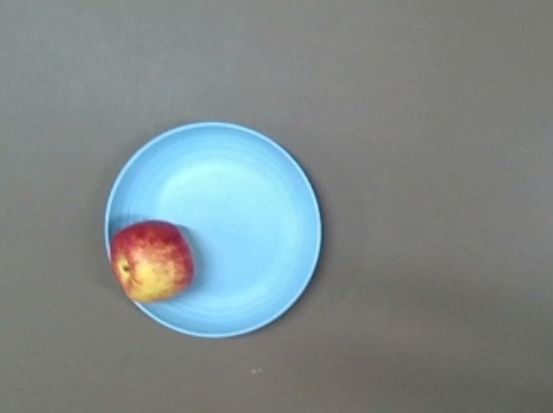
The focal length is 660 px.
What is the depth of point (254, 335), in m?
0.637
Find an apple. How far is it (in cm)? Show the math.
Position in the image: (152, 254)
Edge pixels: (135, 225), (170, 296)
Span in pixels = √((170 - 135)² + (296 - 225)²) = 79 px
Actual span ≈ 7.0 cm
Depth = focal length × actual span / span in pixels = 660 × 7.0 / 79 = 58.5 cm
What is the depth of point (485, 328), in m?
0.642
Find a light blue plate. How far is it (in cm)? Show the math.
Position in the image: (216, 181)
Edge pixels: (161, 134), (268, 324)
Span in pixels = √((268 - 161)² + (324 - 134)²) = 218 px
Actual span ≈ 20.2 cm
Depth = focal length × actual span / span in pixels = 660 × 20.2 / 218 = 61.2 cm
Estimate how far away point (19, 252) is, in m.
0.626
